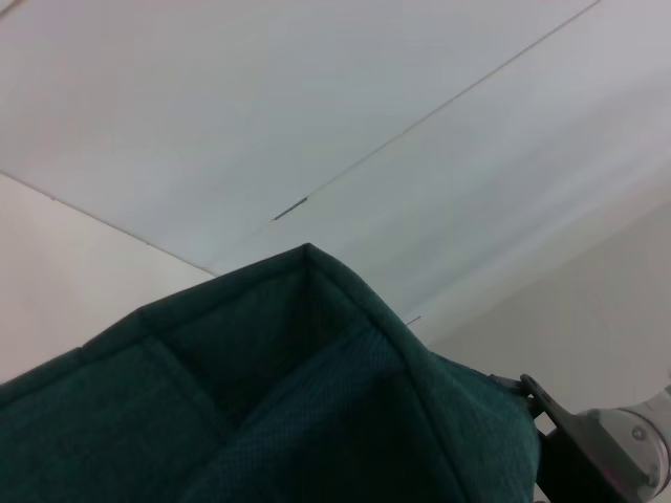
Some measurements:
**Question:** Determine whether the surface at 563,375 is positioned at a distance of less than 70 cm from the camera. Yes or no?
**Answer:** no

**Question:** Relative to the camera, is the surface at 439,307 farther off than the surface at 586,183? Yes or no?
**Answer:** yes

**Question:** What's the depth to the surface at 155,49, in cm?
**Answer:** 42.7 cm

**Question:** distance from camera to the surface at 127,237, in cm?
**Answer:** 59.7 cm

